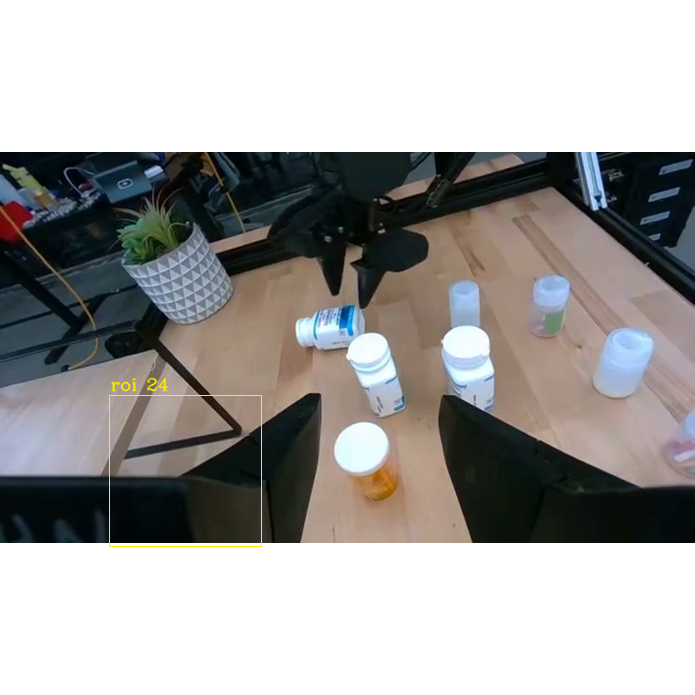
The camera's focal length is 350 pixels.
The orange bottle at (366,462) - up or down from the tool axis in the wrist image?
down
